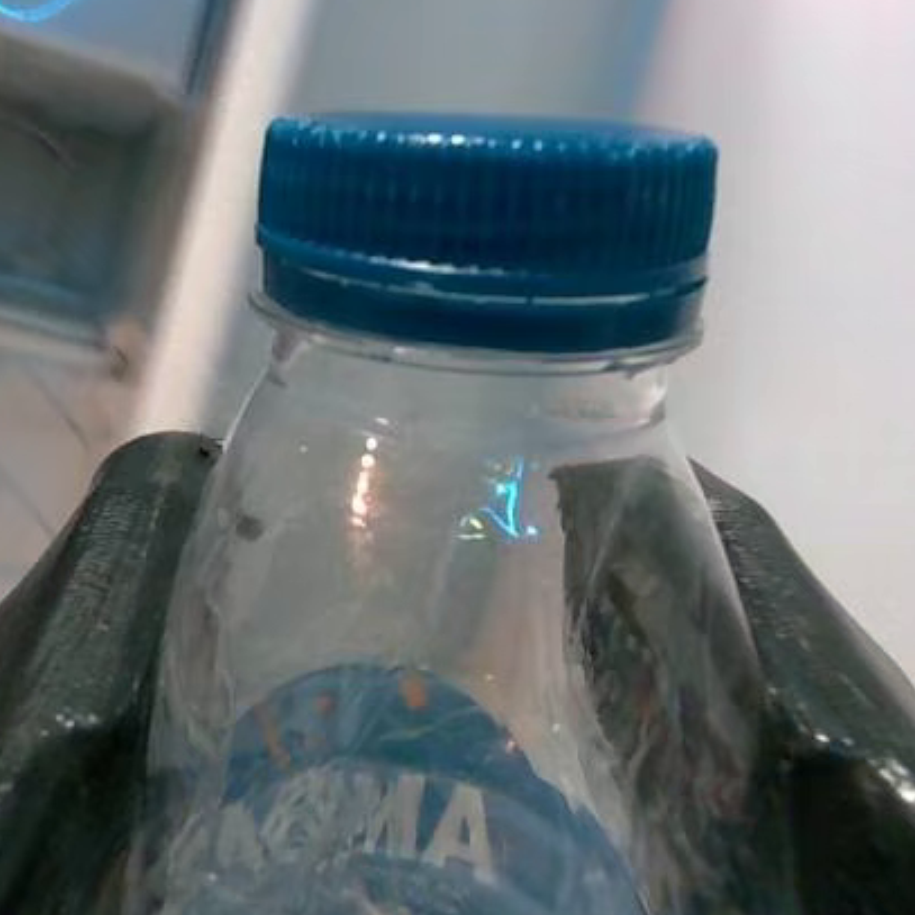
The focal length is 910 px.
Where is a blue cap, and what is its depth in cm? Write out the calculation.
Pixel: (439, 230)
Edges: (260, 220), (706, 245)
Apparent size = √((706 − 260)² + (245 − 220)²) = 447 px
Actual size ≈ 3.3 cm
Depth = focal length × actual size / apparent size = 910 × 3.3 / 447 = 6.7 cm
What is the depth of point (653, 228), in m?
0.062
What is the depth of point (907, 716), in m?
0.061
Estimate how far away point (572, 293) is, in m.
0.062
